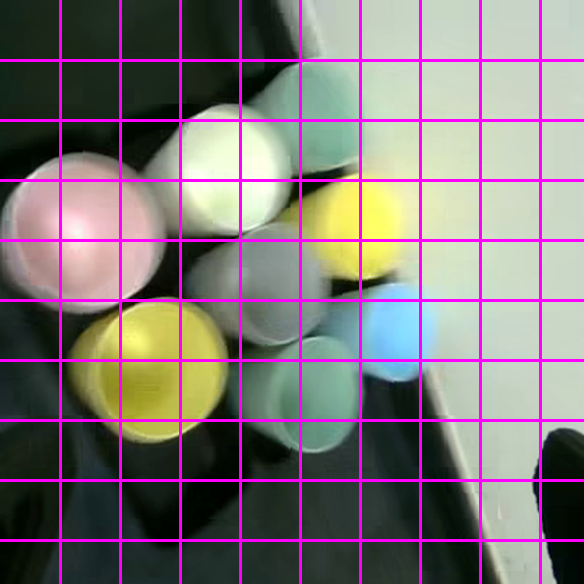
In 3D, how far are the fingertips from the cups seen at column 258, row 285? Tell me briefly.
About 281 mm from the cups seen at column 258, row 285.
